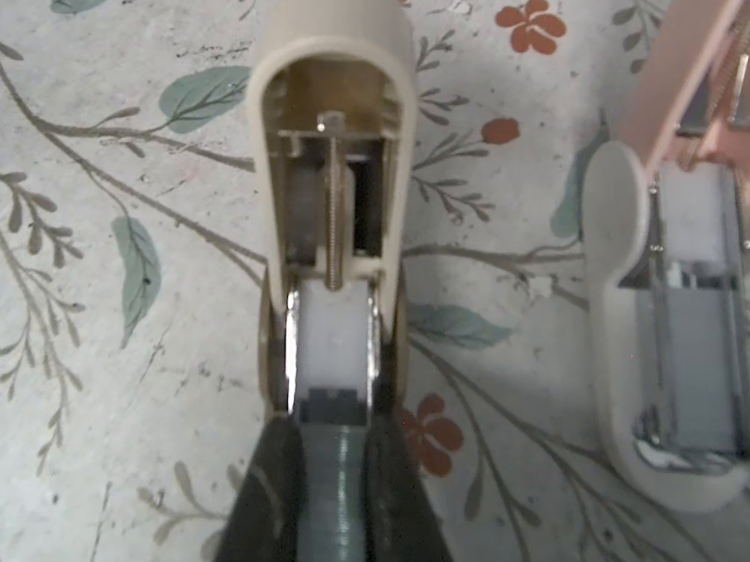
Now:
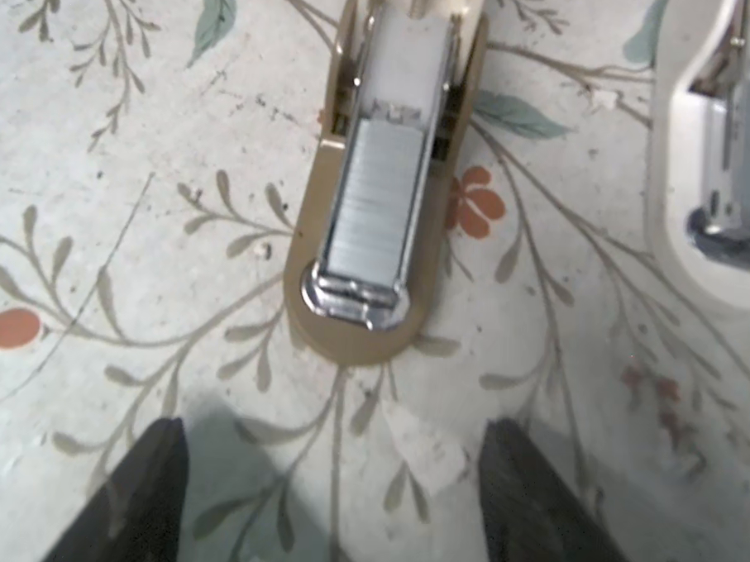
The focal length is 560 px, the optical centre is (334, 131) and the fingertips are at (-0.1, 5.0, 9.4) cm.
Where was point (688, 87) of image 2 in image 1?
[617, 284]
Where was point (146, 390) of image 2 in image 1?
out of view
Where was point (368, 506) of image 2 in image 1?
out of view
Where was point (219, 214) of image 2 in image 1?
[185, 513]
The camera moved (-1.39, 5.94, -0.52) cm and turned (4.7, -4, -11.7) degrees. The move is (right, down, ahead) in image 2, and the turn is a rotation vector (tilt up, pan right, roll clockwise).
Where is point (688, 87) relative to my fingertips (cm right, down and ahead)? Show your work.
Match in image 1: (617, 284)
Lens distortion: small
Without the rotation = (617, 284) rotated by (-4.7, 4, 11.7) degrees = (633, 404)
Disparity in y = 404 - 87 = 317 px
Pixels from centre = 404 - 131 = 273 px
Depth = (focal length · move down - pixels from centre · move ahead) / disparity = (560 · 5.94 - 273 · (-0.52)) / 317 = (3326.4 - (-141.96)) / 317 = 3468.36 / 317 = 10.9 cm
Right of the camera = (x - centre x) · depth / focal length = (688 - 334) · 10.9 / 560 = 6.9 cm
Down from the camera = (y - centre y) · depth / focal length = (87 - 131) · 10.9 / 560 = -0.9 cm
Offset = (right, down, depth) - fingertips = (6.9, -0.9, 10.9) - (-0.1, 5.0, 9.4) = (7.0, -5.9, 1.5) cm
Between the fingers? no
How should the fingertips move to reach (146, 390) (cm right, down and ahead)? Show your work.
Match in image 1: out of view, so can't triangulate
Depth by eye ≈ 10.3 cm
Right of the camera ≈ -3.5 cm
Down from the camera ≈ 4.5 cm
Offset = (right, down, depth) - fingertips = (-3.5, 4.5, 10.3) - (-0.1, 5.0, 9.4) = (-3.4, -0.5, 0.9) cm
Between the fingers? maybe
